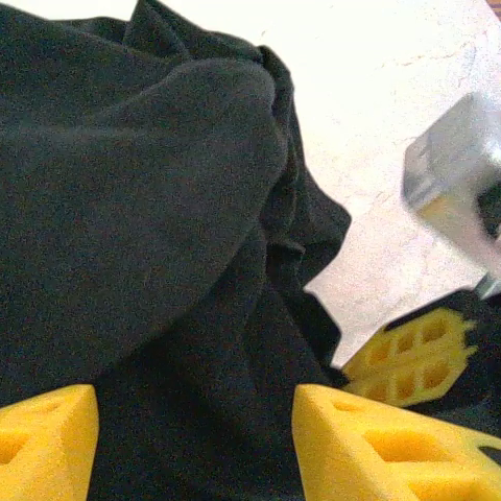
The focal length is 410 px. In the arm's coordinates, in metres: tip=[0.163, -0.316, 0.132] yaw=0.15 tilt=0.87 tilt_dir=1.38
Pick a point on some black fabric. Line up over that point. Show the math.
Black fabric: pixel (74, 218)
Spot straight below the gripper: (106, 404)
Offset right in the image ≈ -0.029 m
Offset up in the image ≈ 0.054 m
Image right, in the arm's axes = (cos(yaw), sin(yaw)) = (cos(0.15), sin(0.15)) = (0.989, 0.149)
Image up, in the arm's axes = (-sin(yaw), cos(yaw)) = (-0.149, 0.989)
Move = offset right * image right + offset up * image up = -0.029 * (0.989, 0.149) + 0.054 * (-0.149, 0.989) = (-0.037, 0.049) m
New position = tip + move = (0.163, -0.316) + (-0.037, 0.049) = (0.126, -0.267) m
Distance to move = sqrt((-0.037)^2 + 0.049^2) = 0.061 m
Lined up already (within 0.02 m)? 0.061 >= 0.02, so no
